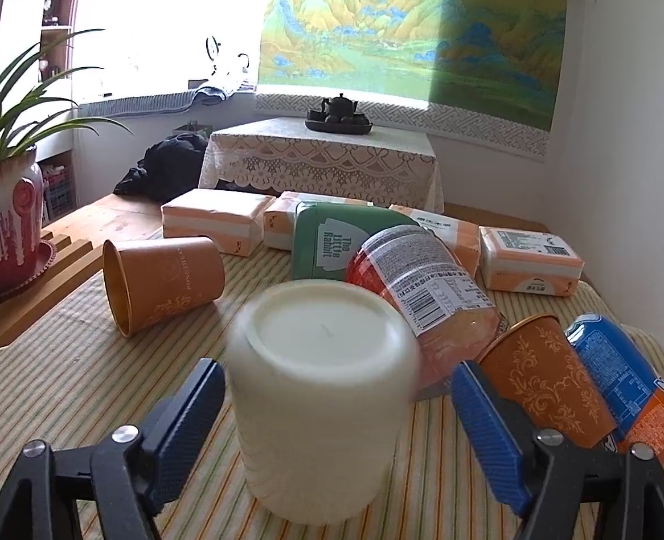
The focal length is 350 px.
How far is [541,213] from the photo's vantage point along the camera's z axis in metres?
1.58

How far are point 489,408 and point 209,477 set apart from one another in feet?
0.48

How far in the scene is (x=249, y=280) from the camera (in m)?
0.32

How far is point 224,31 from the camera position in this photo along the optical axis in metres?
1.73

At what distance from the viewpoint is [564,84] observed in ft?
4.08

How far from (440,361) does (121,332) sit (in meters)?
0.23

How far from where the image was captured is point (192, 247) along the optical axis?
254 mm

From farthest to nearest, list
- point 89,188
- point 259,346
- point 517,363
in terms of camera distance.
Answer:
point 89,188, point 517,363, point 259,346

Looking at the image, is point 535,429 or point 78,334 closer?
point 535,429

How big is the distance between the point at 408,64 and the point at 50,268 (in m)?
1.59

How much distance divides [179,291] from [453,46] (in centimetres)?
164.0

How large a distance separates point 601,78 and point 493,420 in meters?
1.66

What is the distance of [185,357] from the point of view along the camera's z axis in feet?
0.75

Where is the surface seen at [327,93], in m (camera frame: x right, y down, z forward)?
(-0.023, -0.851, 1.548)

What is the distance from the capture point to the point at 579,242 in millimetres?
1211

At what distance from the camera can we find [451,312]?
17.5 cm

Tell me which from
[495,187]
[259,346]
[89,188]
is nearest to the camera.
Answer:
[259,346]

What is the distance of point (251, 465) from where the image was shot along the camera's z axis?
12.8 cm

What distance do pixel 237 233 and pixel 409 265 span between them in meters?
0.20

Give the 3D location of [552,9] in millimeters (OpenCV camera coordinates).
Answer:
(1046, -1239, 1069)

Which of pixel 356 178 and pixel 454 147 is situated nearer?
pixel 356 178

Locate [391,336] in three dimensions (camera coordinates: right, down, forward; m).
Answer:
(0.021, 0.023, 0.121)

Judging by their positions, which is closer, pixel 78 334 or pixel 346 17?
pixel 78 334
